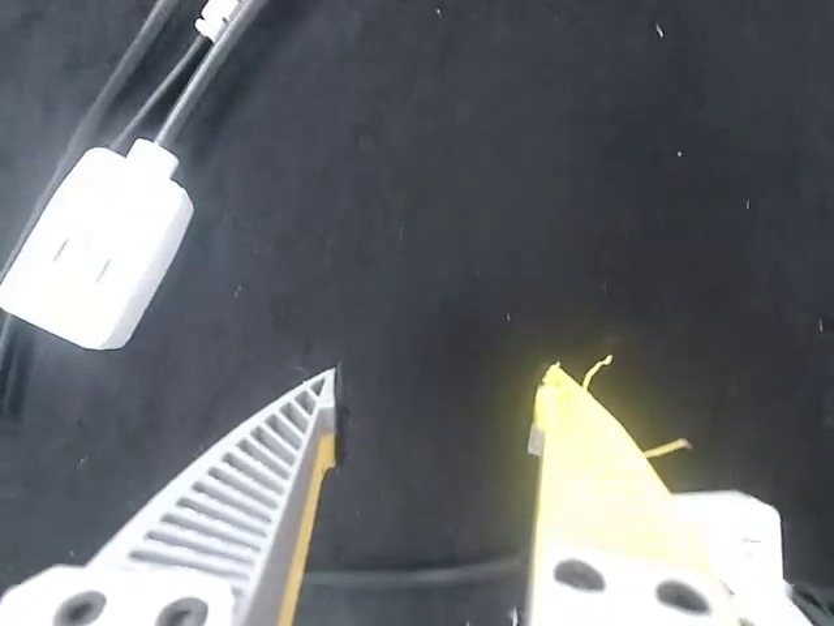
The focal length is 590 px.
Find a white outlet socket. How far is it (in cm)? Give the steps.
Location: (95, 252)
Edge pixels: (52, 333), (156, 146)
Span in pixels = sqrt((156 - 52)**2 + (333 - 146)**2) = 214 px
Physical span ~ 6.0 cm
Depth = focal length * physical span / span in pixels = 590 * 6.0 / 214 = 16.5 cm
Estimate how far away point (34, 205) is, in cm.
17.6
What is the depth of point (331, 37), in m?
0.191
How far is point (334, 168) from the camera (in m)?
0.186
